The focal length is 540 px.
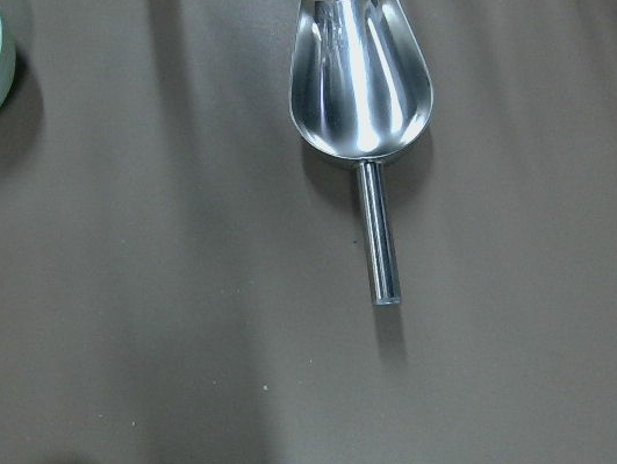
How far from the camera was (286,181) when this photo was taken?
1.301ft

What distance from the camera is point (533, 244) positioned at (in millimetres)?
383

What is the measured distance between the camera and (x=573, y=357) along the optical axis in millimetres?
371

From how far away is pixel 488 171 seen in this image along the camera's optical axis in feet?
1.28

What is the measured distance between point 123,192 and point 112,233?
32 millimetres

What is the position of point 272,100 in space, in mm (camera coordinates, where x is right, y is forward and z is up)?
(-27, 406, 99)

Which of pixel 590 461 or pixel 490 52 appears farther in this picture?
pixel 490 52

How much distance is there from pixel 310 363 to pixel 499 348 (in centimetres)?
13.1

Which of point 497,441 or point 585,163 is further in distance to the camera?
point 585,163

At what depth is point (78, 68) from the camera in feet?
1.36

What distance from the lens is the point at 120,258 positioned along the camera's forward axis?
1.288ft

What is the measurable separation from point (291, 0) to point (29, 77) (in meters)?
0.21

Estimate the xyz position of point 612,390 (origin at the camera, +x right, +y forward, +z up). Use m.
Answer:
(0.208, 0.367, -0.108)

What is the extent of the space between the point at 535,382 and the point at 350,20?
0.927 feet

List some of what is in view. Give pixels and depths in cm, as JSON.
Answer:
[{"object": "metal scoop", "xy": [364, 79], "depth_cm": 37.6}]

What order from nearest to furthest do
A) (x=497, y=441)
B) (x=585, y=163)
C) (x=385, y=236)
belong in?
1. (x=385, y=236)
2. (x=497, y=441)
3. (x=585, y=163)

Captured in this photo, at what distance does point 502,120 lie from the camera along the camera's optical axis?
0.40 m

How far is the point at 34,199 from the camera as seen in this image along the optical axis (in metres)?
0.40
